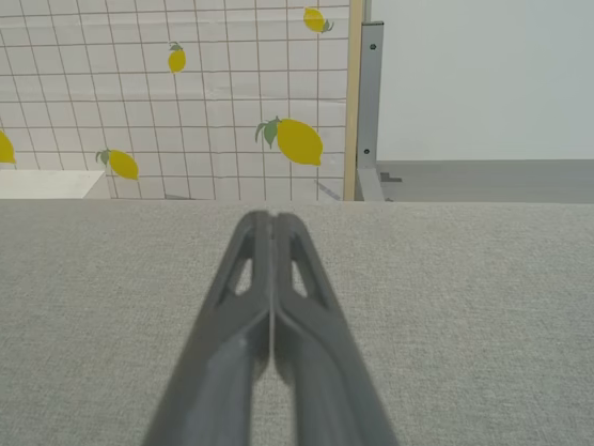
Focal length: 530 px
farther target (the spot at (290, 5), the spot at (421, 116)) = spot at (421, 116)
farther target (the spot at (499, 400), the spot at (311, 106)) = spot at (311, 106)
farther target (the spot at (156, 67), the spot at (444, 152)) = spot at (444, 152)
camera range to the spot at (199, 2) (cm) = 76.9
distance from the spot at (311, 106) to the spot at (499, 400) (cm) = 64.9
